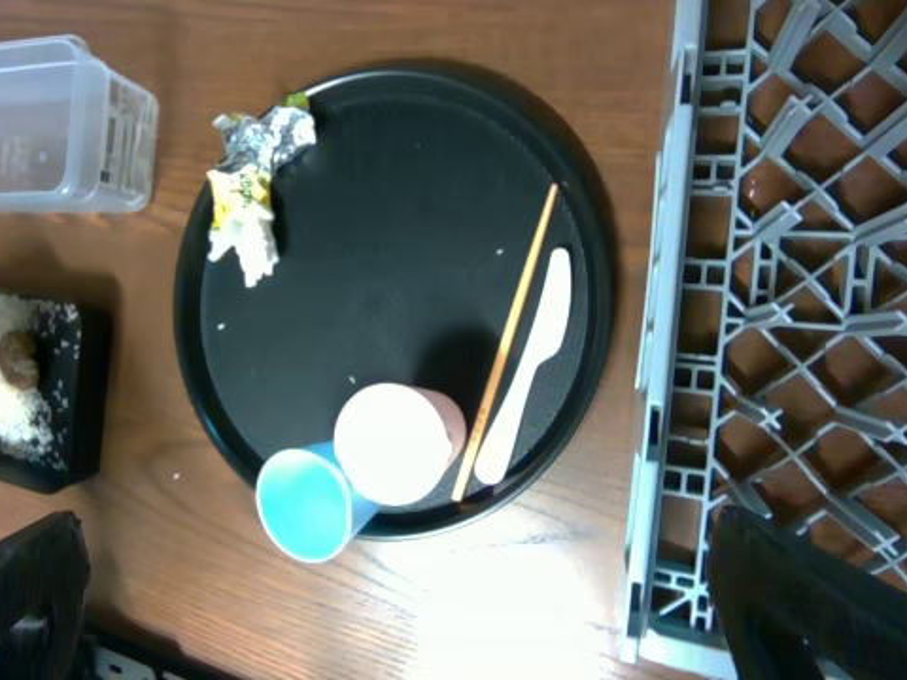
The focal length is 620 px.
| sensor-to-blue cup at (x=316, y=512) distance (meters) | 0.425 |
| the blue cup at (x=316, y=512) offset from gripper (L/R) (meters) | 0.058 left |
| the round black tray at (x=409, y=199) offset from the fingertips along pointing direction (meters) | 0.406 |
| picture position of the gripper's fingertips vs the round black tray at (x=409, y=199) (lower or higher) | lower |
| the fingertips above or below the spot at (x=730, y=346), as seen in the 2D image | below |
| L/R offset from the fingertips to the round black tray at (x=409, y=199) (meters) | 0.007 right |
